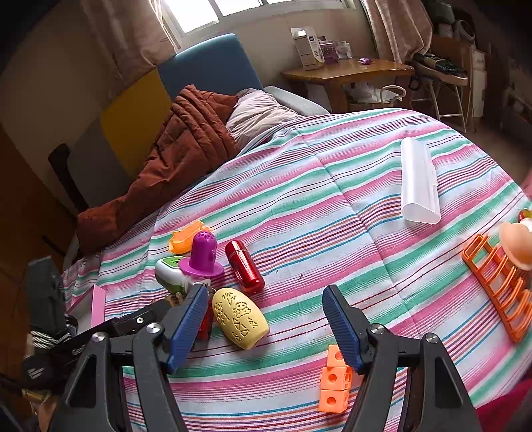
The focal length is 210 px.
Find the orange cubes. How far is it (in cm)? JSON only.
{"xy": [334, 379], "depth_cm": 12.3}
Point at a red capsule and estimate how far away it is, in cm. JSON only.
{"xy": [244, 266], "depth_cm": 22.0}
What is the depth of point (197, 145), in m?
0.40
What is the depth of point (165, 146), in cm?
43.0
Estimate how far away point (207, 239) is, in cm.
22.7
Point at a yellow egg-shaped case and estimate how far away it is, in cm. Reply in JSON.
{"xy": [241, 317], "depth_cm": 18.0}
